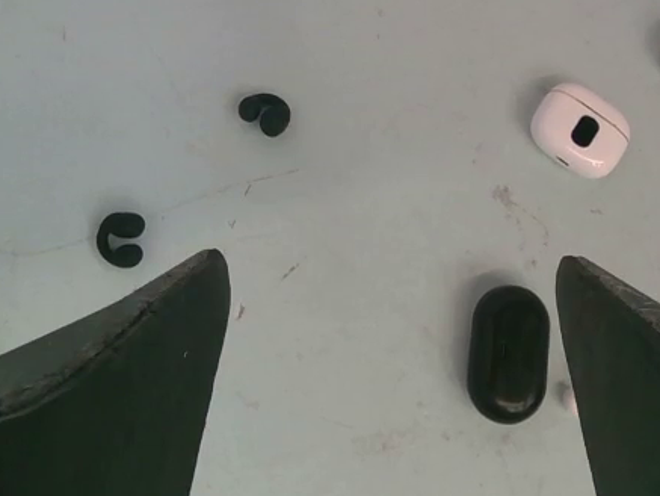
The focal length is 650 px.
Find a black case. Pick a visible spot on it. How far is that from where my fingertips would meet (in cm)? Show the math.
Where the fingertips would meet: pixel (385, 269), depth ≈ 14.9 cm
Black case: pixel (508, 353), depth ≈ 31.4 cm
Forward = object depth − fingertip depth = 31.4 − 14.9 = 16.5 cm
Right of the fingertips ≈ 5.7 cm
Down from the fingertips ≈ 6.0 cm
Straight-line distance = √(forward² + right² + down²) = √(16.5² + 5.7² + 6.0²) = 18.5 cm
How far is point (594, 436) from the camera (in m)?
0.121
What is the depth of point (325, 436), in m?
0.310
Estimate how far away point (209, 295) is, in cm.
14.1
